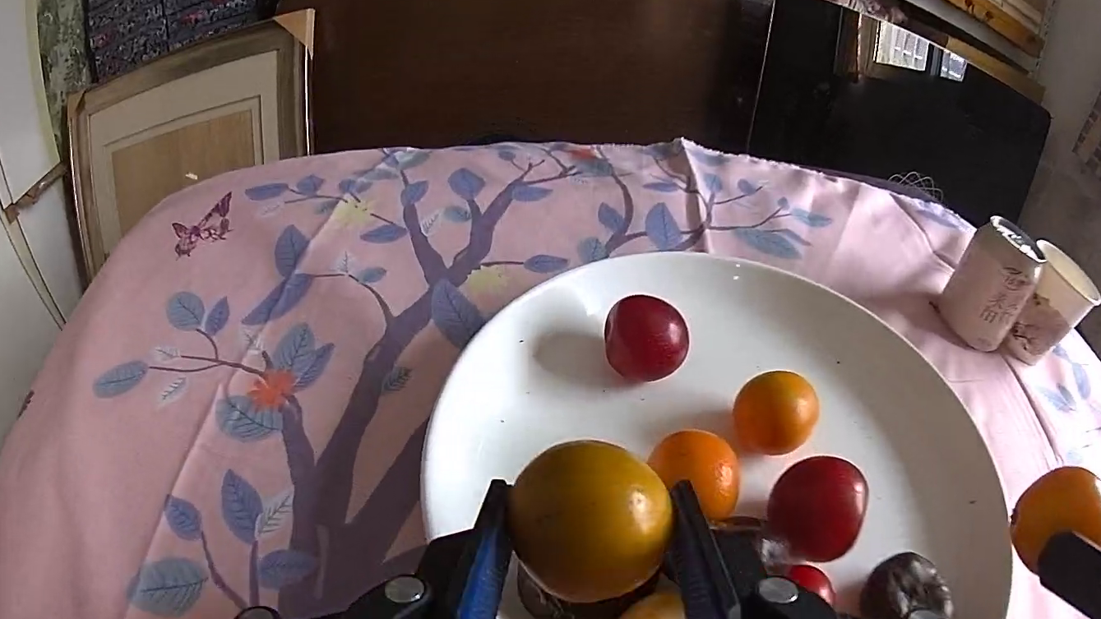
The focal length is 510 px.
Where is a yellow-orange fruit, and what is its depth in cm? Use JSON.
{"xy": [588, 546], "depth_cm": 9.7}
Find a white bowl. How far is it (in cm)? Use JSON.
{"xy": [464, 406], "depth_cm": 18.4}
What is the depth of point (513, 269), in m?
0.29
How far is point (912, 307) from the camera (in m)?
0.32
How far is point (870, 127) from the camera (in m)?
0.88
